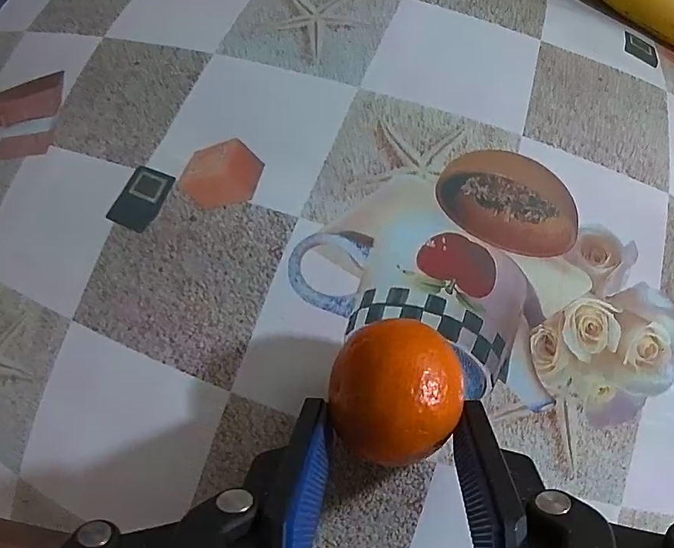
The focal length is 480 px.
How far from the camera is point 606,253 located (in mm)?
151

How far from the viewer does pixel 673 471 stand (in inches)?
4.87

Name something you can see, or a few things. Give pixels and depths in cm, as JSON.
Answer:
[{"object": "slick patterned tabletop", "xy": [456, 51], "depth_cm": 18.3}]

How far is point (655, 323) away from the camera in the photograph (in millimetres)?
141

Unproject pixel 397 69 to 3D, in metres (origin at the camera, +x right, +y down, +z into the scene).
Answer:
(0.023, -0.084, 0.180)

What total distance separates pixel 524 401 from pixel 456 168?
3.32 inches

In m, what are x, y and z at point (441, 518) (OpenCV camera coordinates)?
(0.030, 0.073, 0.126)

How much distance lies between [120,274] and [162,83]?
3.37 inches

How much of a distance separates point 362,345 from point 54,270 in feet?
0.412

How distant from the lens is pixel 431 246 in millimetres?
155

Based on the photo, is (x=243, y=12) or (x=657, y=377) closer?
(x=657, y=377)

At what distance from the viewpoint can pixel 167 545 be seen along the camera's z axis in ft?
0.228

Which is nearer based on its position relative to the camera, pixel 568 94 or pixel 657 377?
pixel 657 377

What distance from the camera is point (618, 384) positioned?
136 millimetres

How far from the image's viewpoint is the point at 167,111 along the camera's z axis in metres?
0.178

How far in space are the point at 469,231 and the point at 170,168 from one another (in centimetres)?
11.2

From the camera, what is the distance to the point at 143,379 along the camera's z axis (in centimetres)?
14.3
